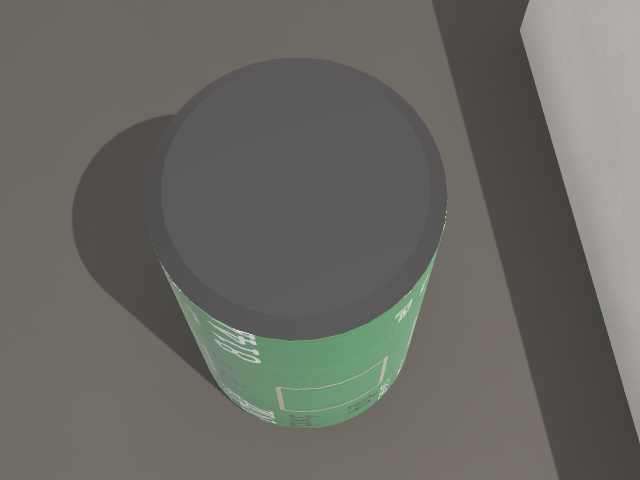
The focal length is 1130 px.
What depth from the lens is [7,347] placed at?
0.357 m

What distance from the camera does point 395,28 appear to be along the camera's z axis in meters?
0.393

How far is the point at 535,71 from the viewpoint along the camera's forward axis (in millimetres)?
383

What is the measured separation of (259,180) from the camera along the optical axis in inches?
9.60

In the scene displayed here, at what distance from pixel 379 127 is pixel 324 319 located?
4.5 cm

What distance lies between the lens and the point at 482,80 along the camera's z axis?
0.386 m

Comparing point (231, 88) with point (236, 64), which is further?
point (236, 64)

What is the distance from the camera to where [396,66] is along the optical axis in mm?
388

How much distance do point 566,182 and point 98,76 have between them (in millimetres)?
162

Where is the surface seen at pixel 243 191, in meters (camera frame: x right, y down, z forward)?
(-0.016, -0.010, 0.243)

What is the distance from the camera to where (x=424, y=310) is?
36.0 centimetres

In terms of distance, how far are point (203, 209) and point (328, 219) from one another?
27 mm

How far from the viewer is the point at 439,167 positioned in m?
0.248

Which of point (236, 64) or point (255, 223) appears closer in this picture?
point (255, 223)

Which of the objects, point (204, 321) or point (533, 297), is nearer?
point (204, 321)

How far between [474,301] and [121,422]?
117mm

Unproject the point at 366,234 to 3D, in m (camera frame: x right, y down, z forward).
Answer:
(0.010, -0.001, 0.240)
